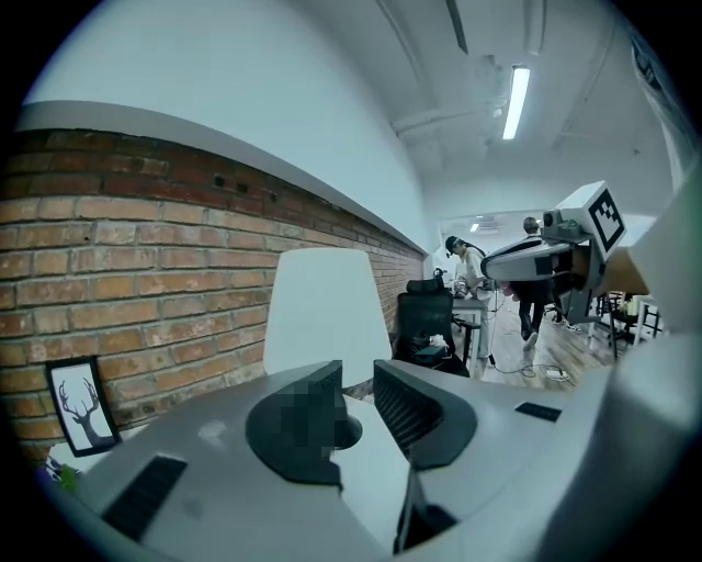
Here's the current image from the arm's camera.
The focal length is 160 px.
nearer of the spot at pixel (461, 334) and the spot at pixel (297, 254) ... spot at pixel (297, 254)
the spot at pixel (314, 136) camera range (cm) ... 48.2
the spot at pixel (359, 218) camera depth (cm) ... 101.5
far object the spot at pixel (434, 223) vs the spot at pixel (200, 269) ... spot at pixel (434, 223)
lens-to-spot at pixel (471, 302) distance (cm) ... 143.7
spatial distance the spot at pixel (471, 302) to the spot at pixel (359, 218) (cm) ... 135.3
